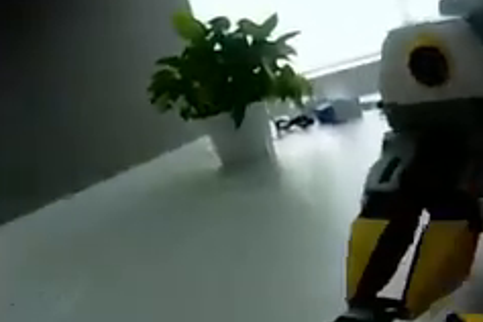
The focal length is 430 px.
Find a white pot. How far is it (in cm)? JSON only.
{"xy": [243, 143], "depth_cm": 91.0}
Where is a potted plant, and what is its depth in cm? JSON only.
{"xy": [231, 66], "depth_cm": 89.7}
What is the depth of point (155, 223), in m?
0.65
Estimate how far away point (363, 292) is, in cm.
16.7
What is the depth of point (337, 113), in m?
1.19
